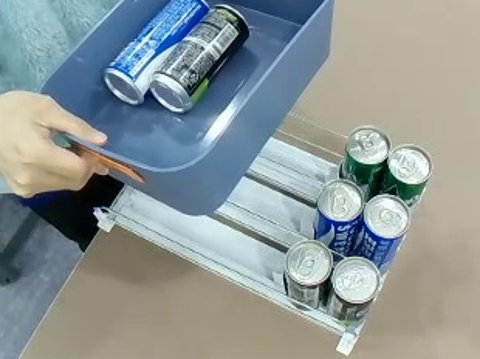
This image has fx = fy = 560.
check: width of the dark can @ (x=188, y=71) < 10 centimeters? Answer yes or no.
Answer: yes
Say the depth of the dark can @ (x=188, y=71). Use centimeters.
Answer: 51.7
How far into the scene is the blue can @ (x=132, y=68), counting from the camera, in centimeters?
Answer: 52.4
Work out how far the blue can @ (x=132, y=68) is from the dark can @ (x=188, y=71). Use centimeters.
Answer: 5.7
